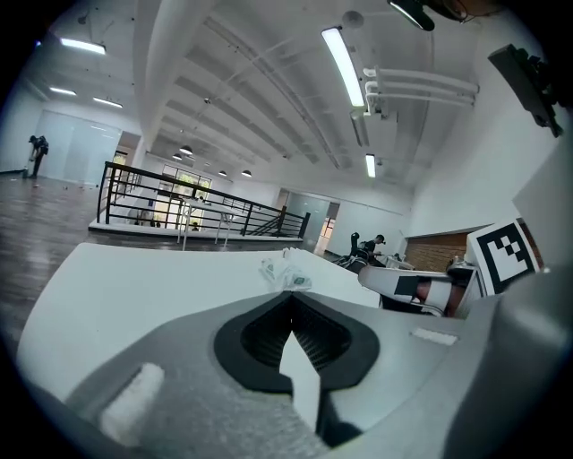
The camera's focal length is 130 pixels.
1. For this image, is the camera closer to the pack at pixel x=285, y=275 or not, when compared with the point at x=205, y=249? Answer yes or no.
Yes.
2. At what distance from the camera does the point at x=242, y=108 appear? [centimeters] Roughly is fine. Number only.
273
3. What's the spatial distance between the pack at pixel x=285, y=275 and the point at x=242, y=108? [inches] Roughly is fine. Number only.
164
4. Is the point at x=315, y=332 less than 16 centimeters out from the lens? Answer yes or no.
Yes.
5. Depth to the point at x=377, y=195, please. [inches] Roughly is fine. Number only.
154
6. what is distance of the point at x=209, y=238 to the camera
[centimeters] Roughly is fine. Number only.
228
